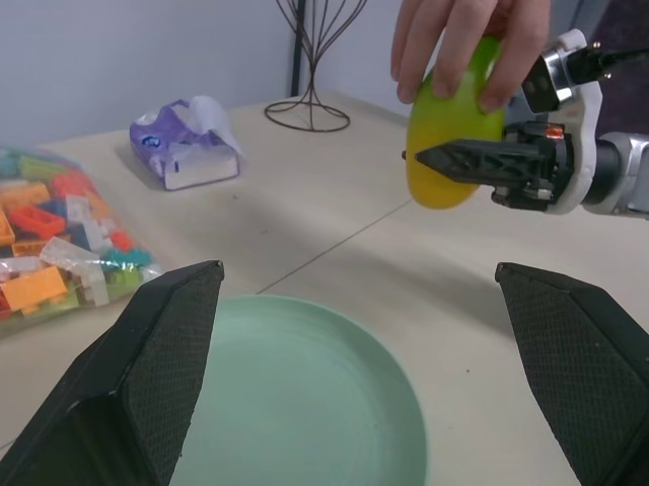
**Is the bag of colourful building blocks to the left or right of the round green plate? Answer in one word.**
Left

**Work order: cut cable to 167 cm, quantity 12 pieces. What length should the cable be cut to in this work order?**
The cable should be cut to 167 cm.

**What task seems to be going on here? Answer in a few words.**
Handing over a mango-like object

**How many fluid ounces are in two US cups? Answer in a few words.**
16 US fluid ounces

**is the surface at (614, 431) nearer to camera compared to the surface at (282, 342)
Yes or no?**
yes

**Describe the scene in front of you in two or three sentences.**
A pale green round plate sits on a light-coloured table, with a clear bag of colourful building blocks and a purple-and-white packet behind it. A thin wire stand is at the back. On the right, a person's hand is holding a yellow-green, mango-like object at the gripper of another robot arm.

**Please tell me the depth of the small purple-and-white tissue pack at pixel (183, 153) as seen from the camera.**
roughly 16.7 inches

